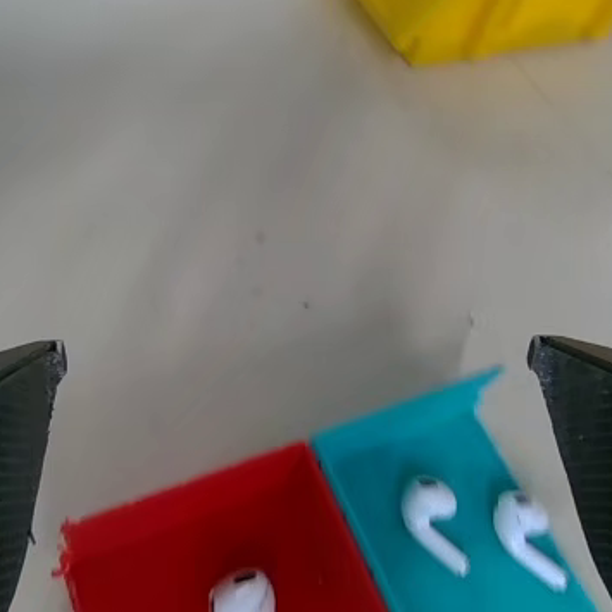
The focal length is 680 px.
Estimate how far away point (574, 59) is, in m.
0.384
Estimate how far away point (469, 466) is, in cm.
23.1
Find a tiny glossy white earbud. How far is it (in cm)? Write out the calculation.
Pixel: (521, 519)
Edge pixels: (511, 492), (539, 579)
Span in pixels = sqrt((539 - 511)^2 + (579 - 492)^2) = 91 px
True span ≈ 2.7 cm
Distance from the camera = focal length * true span / span in pixels = 680 * 2.7 / 91 = 20.2 cm
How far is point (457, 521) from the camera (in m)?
0.220
